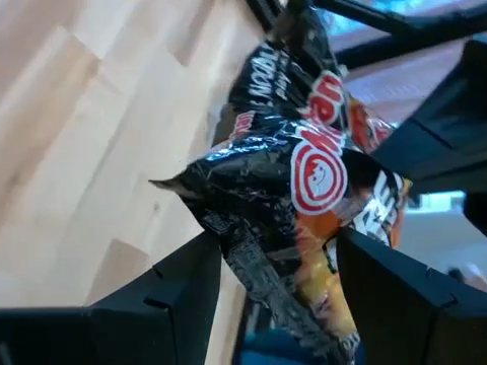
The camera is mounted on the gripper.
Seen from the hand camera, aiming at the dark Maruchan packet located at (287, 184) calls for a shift up.
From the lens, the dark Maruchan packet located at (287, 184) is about 9.7 centimeters away.
